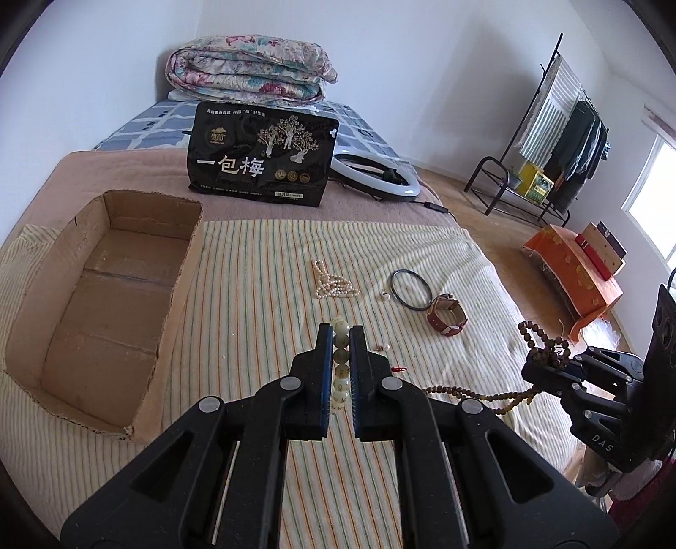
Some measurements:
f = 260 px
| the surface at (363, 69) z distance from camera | 52.9 inches |
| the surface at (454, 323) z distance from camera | 13.9 inches |
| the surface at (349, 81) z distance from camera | 54.8 inches |
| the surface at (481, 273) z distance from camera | 18.2 inches |
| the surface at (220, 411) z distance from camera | 2.5 inches |
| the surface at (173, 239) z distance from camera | 11.6 inches |
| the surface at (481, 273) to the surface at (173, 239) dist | 20.9 inches |
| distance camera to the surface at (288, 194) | 16.7 inches |
